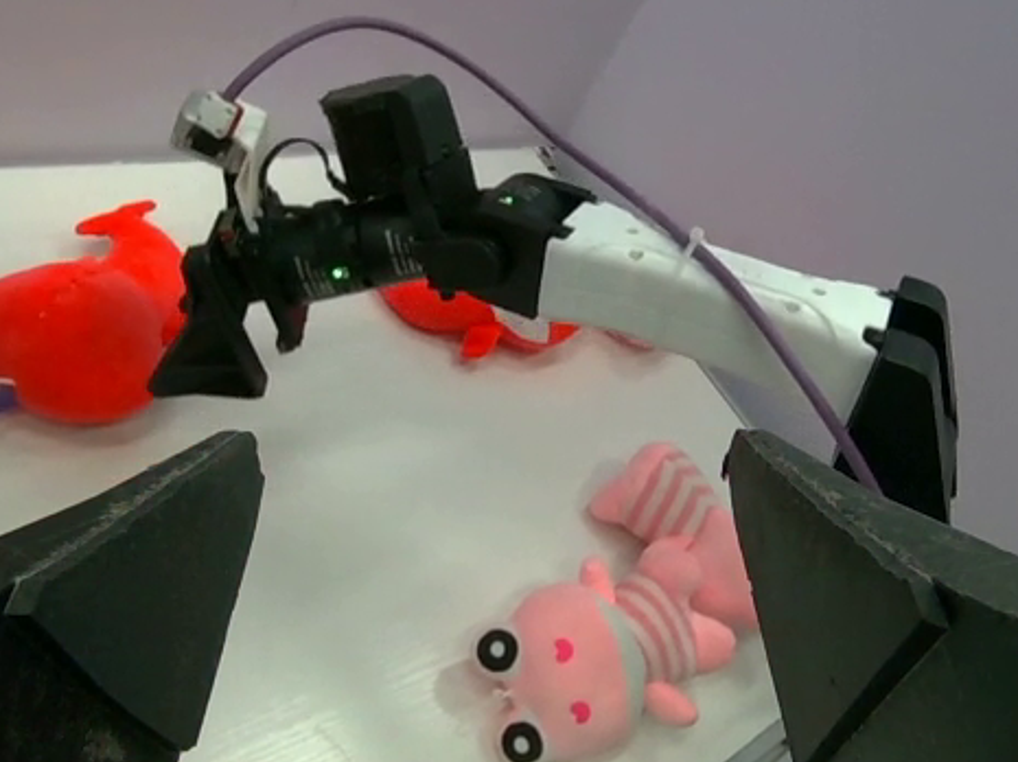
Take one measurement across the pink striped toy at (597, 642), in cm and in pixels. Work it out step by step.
True size ≈ 11.0 cm
Endpoints: (577, 580), (629, 736)
Apparent size = √((629 − 577)² + (736 − 580)²) = 164 px
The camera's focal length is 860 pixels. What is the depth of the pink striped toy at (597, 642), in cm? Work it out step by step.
Depth = focal length × true size / apparent size = 860 × 11.0 / 164 = 57.7 cm
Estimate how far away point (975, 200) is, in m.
0.770
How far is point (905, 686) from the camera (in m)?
0.084
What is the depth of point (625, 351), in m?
0.931
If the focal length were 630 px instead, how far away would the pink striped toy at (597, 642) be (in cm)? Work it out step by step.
Depth = focal length × true size / apparent size = 630 × 11.0 / 164 = 42.3 cm
